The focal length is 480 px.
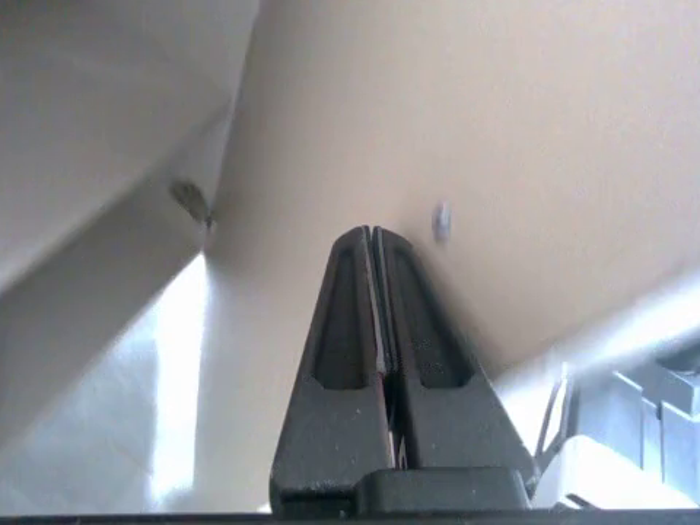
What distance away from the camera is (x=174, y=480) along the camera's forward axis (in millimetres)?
629

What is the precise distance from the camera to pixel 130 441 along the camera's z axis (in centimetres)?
62.3

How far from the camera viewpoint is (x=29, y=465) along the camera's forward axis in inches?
21.75

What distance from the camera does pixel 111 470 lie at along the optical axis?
596mm

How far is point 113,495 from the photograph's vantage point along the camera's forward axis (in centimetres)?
58.5

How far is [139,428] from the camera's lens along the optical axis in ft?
2.083

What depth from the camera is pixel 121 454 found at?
610 millimetres

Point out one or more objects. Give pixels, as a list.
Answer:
- pale flat panel (572, 131)

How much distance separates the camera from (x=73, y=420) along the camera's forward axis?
0.600 meters
